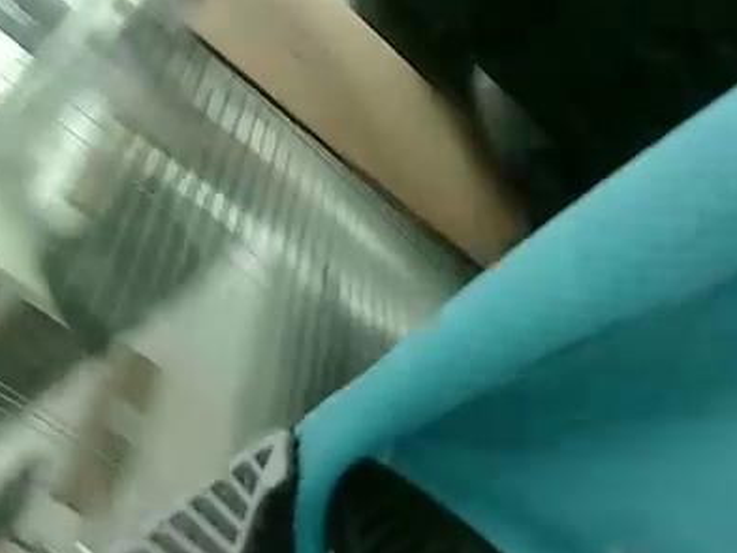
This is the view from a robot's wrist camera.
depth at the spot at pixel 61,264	0.83 meters.
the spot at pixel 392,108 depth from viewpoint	1.32 meters.
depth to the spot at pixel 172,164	1.01 meters.
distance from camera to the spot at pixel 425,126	1.36 meters.
